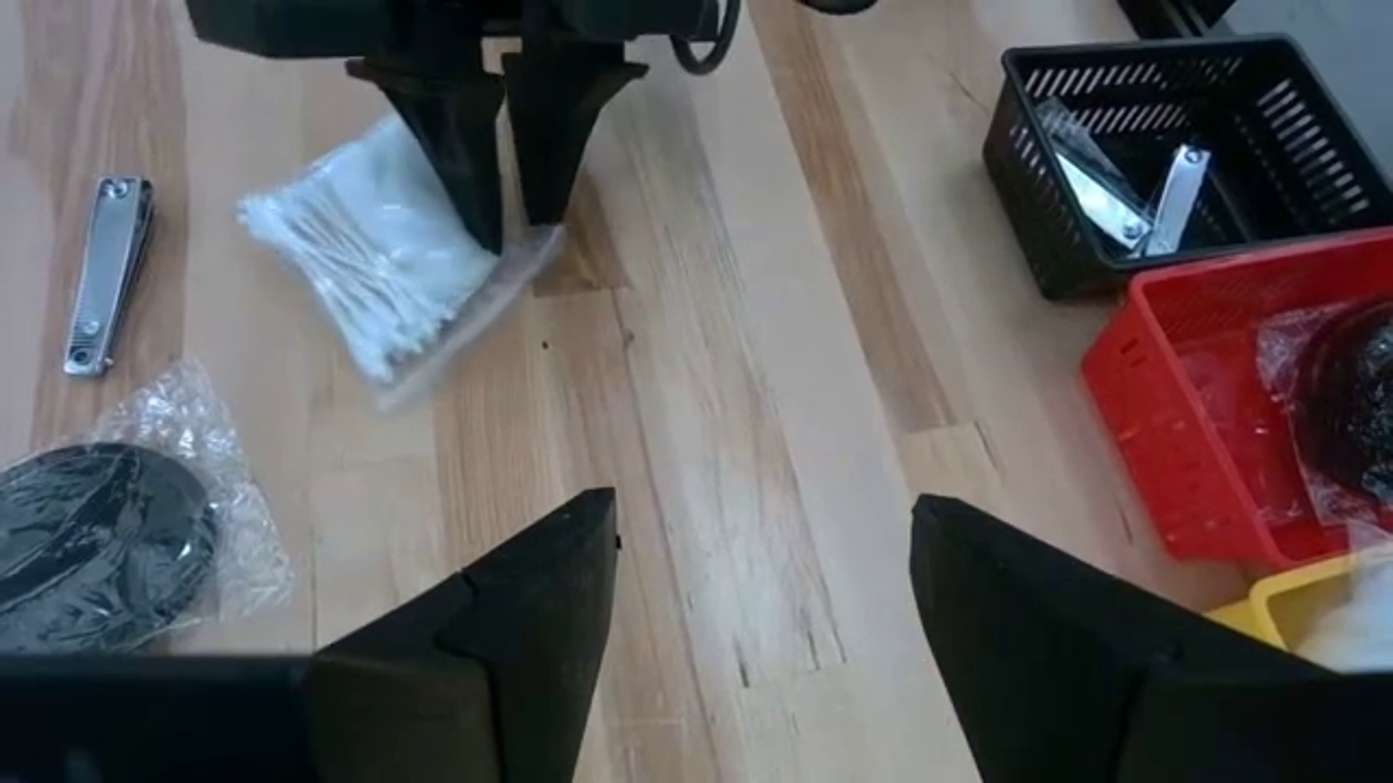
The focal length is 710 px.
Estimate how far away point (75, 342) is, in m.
0.255
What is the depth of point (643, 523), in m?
0.261
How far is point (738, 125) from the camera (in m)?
0.340
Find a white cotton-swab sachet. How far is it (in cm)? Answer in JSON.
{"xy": [360, 225], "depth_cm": 27.5}
